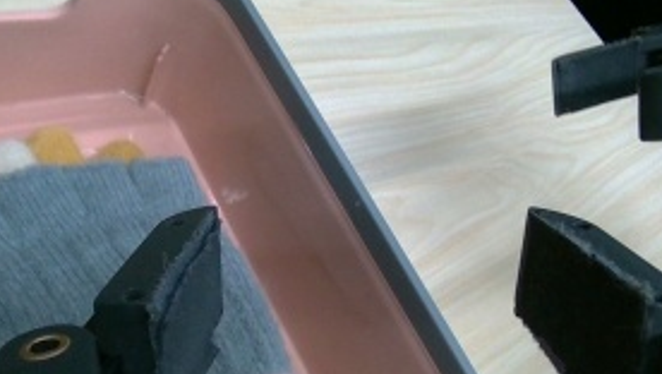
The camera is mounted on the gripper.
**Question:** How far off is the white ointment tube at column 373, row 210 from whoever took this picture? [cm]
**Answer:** There isn't a white ointment tube in this view.

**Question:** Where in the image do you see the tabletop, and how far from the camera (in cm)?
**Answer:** column 440, row 56, 43.4 cm

